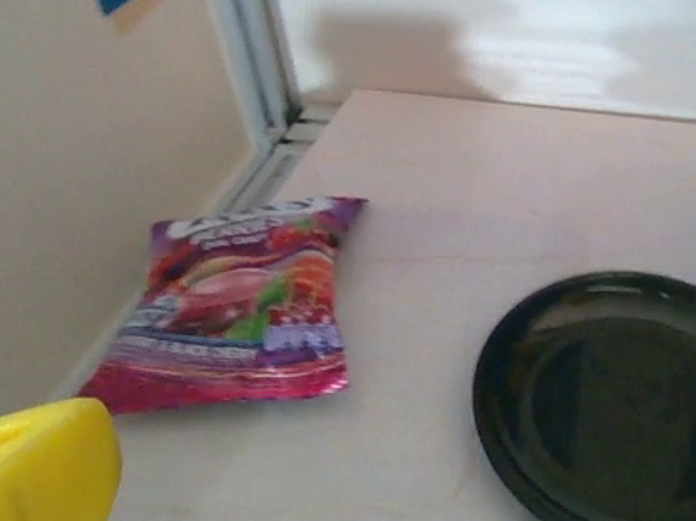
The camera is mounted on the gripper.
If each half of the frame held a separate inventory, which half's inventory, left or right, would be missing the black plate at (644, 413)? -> left
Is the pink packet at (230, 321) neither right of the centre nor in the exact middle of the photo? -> yes
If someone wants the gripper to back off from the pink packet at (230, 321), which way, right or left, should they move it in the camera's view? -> right
